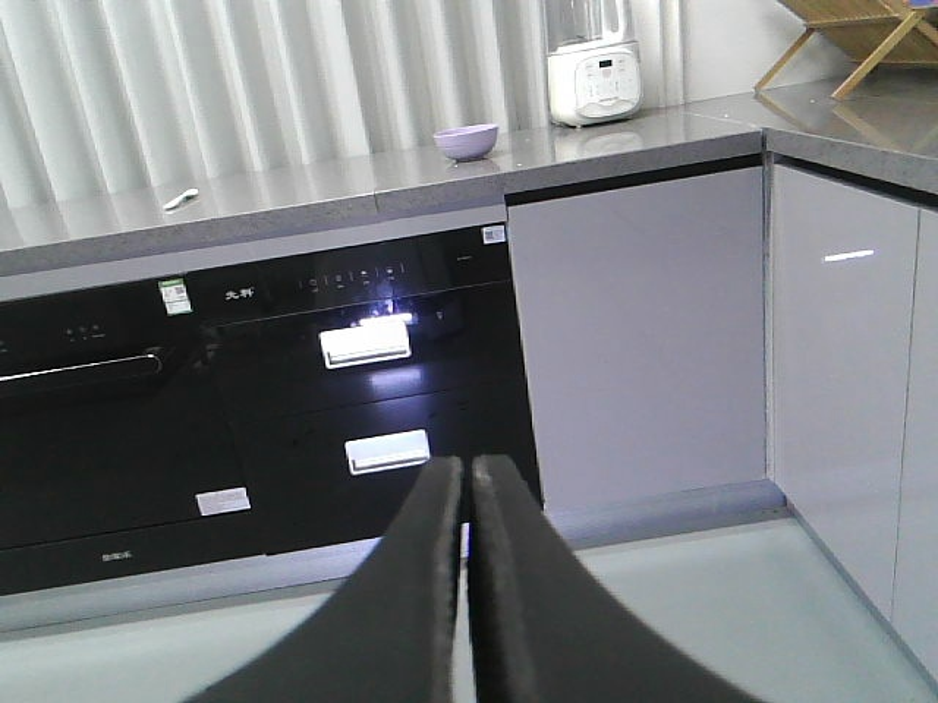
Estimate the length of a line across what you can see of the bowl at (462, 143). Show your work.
Physical size: about 11.9 cm
Endpoints: (438, 148), (498, 138)
Size in the image = sqrt((498 - 438)^2 + (148 - 138)^2) = 61 px
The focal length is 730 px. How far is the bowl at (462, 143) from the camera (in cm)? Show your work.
Distance = focal length * physical size / size in the image = 730 * 11.9 / 61 = 142.4 cm
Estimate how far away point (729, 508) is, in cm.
159.4
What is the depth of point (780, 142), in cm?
121.9
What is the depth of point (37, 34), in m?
1.778
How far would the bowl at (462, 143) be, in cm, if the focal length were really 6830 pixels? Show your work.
Distance = focal length * physical size / size in the image = 6830 * 11.9 / 61 = 1332.4 cm
